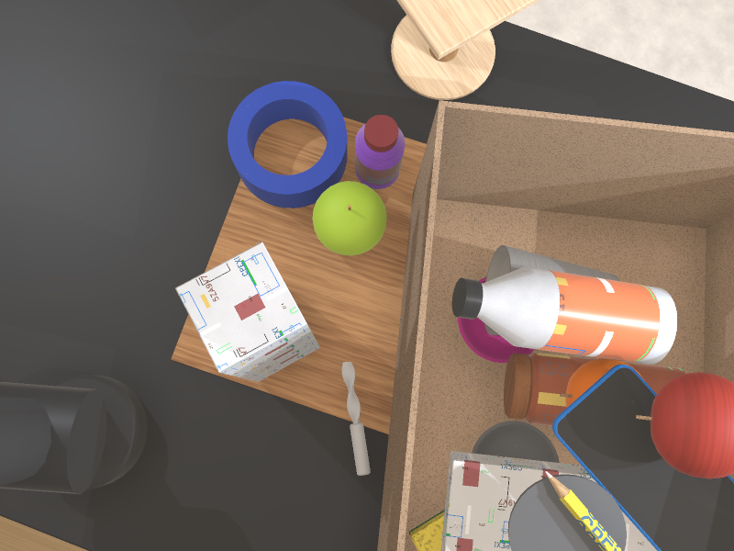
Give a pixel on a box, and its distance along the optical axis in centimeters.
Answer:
(248, 316), 47.8 centimeters

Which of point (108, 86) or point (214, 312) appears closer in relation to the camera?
point (214, 312)

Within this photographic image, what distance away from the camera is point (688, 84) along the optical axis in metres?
1.450

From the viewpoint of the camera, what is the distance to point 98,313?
68.3cm

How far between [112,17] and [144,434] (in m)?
0.430

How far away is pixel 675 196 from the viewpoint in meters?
0.623

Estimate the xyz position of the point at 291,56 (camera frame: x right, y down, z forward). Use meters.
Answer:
(-0.079, -0.228, 0.735)

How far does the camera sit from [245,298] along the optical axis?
48.0 centimetres

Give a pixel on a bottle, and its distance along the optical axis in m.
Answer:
(572, 314), 0.519 m

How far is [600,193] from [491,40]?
0.213 meters

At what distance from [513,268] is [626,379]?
0.420 ft

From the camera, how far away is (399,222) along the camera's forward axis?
0.703m

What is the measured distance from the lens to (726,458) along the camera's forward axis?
1.494 ft

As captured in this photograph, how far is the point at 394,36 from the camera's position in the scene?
73.3 centimetres

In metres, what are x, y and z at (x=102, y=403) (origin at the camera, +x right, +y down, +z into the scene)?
(-0.210, 0.102, 0.560)

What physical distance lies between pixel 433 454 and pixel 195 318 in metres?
0.291

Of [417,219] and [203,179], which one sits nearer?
[417,219]

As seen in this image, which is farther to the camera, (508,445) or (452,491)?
(508,445)

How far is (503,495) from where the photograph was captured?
0.572 m
